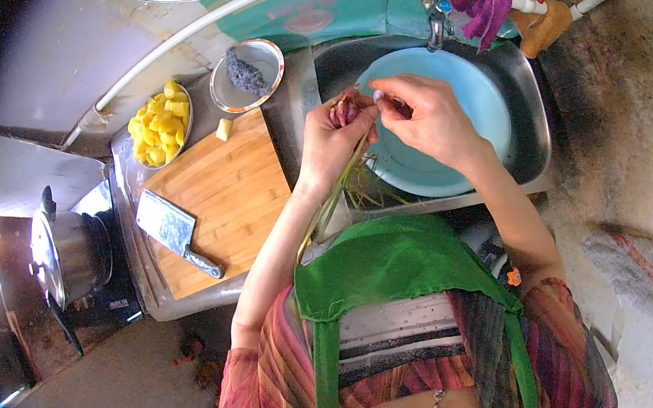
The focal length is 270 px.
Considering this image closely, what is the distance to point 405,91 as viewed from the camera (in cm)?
23.0

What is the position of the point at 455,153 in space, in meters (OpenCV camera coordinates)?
(0.123, -0.052, 0.240)

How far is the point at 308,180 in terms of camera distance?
27.9 centimetres

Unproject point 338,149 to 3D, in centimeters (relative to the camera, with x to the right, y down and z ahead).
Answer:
(1.1, -5.4, 26.7)

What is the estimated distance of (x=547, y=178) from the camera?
0.43m

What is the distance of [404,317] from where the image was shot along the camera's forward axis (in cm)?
19.8

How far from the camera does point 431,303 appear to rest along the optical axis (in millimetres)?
194

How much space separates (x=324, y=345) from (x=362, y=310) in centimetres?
4.3

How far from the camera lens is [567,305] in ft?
0.61

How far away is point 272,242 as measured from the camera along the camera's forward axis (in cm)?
30.4

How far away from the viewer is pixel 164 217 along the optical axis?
0.53m

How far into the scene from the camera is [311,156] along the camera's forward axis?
0.912 feet

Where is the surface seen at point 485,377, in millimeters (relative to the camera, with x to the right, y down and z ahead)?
(111, 126, 141)
